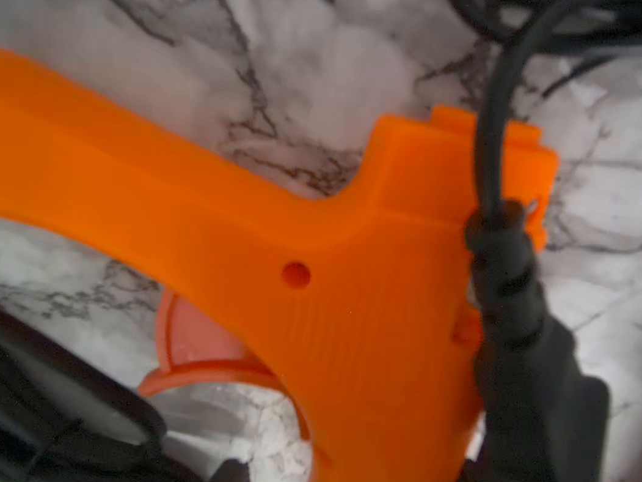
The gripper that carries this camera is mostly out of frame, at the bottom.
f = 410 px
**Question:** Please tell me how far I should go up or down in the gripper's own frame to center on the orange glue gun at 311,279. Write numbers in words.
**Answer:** Up by six centimetres.

